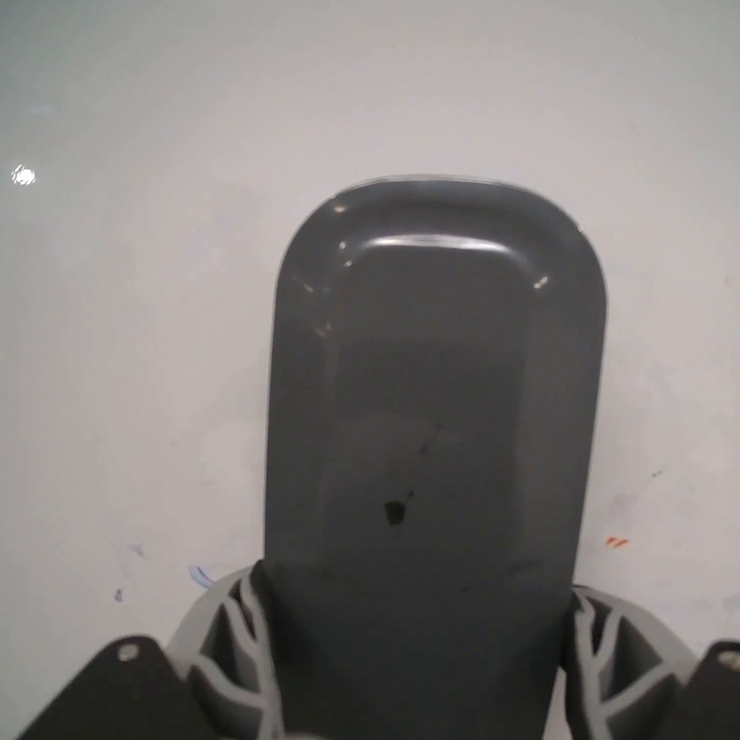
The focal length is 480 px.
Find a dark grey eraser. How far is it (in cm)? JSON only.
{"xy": [431, 435], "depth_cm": 8.6}
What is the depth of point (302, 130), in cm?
9.8
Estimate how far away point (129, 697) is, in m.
0.062
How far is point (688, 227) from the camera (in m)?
0.090
